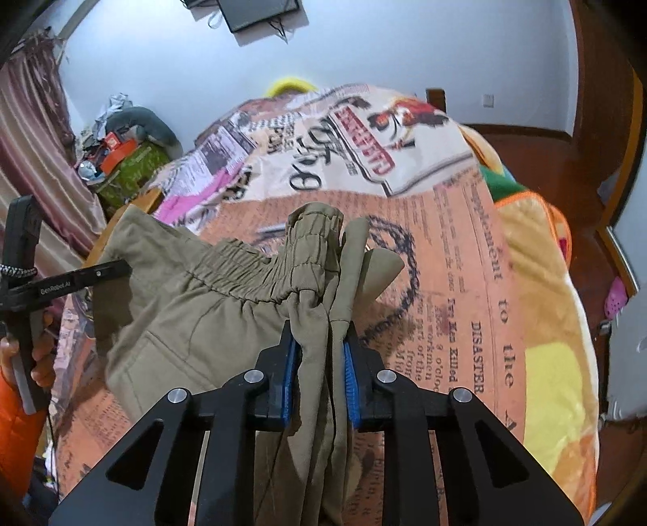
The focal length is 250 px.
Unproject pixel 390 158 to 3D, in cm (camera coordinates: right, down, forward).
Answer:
(11.7, -17.3, 35.5)

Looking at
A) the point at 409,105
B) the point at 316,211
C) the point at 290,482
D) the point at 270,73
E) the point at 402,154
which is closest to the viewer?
the point at 290,482

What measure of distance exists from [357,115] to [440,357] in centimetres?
47.3

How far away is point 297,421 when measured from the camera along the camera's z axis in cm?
8.4

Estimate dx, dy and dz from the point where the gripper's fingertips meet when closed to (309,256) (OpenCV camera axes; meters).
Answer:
(-0.005, -0.043, 0.004)

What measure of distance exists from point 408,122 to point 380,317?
354 millimetres

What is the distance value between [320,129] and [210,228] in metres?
0.316

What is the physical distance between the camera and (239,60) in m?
1.024

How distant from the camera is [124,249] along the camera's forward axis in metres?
0.200

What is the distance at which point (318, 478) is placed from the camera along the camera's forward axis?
7.7 centimetres

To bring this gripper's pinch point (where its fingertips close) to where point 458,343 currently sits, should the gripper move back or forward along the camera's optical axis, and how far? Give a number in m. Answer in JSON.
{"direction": "forward", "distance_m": 0.047}

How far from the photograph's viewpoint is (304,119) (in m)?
0.539

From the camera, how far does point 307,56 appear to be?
1023 millimetres

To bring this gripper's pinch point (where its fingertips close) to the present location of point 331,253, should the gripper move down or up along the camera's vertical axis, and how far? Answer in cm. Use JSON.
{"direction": "up", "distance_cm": 4.5}

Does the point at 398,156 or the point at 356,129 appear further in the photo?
the point at 356,129

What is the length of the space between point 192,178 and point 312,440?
2.273 feet

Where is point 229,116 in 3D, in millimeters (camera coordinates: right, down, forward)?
(-278, -485, 658)

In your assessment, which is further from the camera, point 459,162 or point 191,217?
point 191,217

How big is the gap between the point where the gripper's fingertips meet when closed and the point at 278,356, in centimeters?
4.3

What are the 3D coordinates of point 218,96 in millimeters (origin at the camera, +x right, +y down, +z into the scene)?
(-612, -1077, 1207)

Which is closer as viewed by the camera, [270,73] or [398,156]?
[398,156]

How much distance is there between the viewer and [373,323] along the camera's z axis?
0.652ft

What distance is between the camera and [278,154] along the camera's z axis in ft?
1.402

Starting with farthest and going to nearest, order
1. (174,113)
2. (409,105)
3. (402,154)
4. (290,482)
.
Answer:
1. (174,113)
2. (409,105)
3. (402,154)
4. (290,482)

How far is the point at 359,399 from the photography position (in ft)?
0.227

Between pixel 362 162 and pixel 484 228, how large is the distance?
8.89 inches

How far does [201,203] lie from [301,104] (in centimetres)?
43.1
